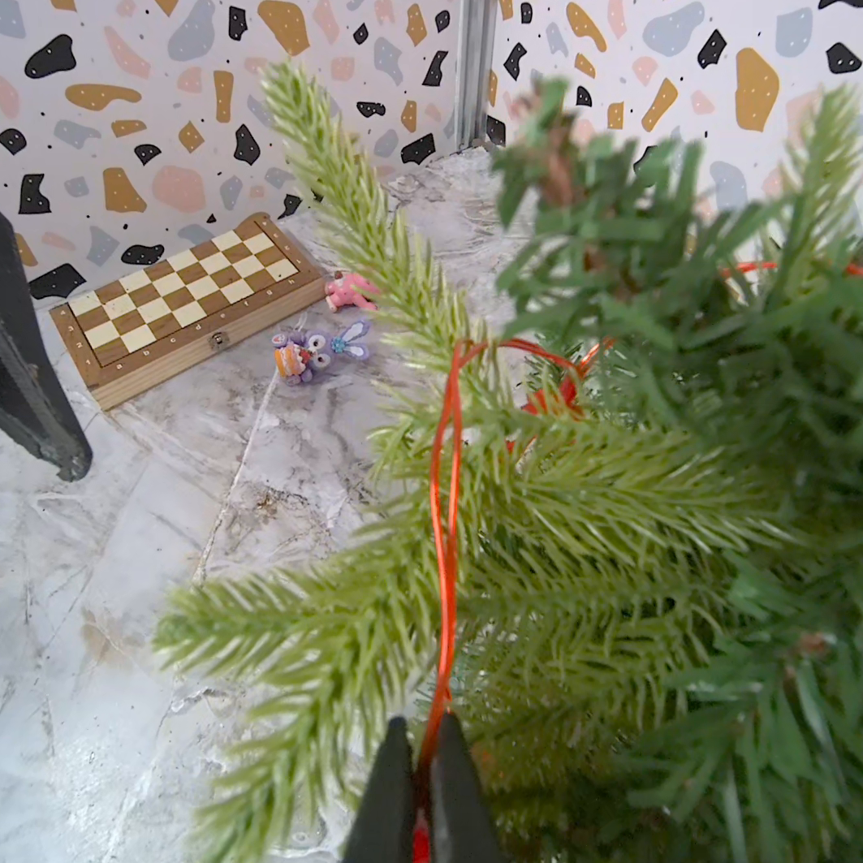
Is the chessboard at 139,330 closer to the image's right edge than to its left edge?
no
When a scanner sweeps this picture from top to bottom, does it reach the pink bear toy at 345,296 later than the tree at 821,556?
no
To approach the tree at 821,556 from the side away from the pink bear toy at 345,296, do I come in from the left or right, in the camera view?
right
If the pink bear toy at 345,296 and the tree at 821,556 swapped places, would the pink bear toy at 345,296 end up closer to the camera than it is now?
yes
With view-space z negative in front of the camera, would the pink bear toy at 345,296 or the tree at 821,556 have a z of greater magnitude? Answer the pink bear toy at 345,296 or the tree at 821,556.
the pink bear toy
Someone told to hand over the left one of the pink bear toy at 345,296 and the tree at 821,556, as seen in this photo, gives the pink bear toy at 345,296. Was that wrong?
no
